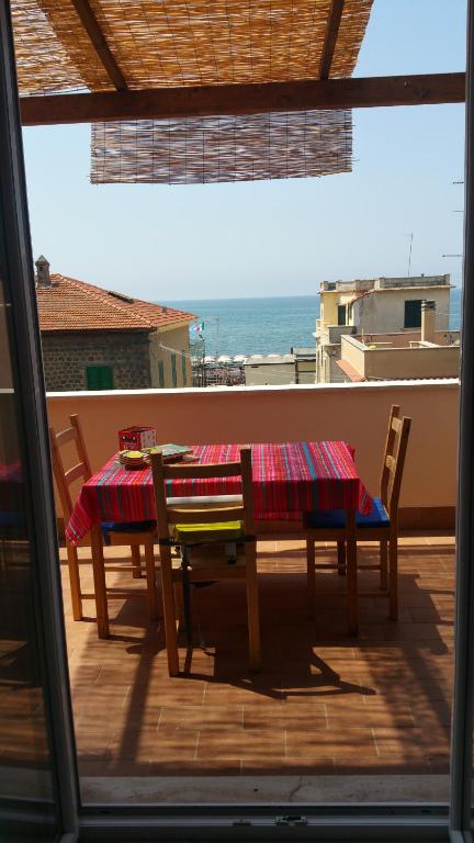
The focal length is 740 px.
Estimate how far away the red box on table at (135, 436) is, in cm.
335.9
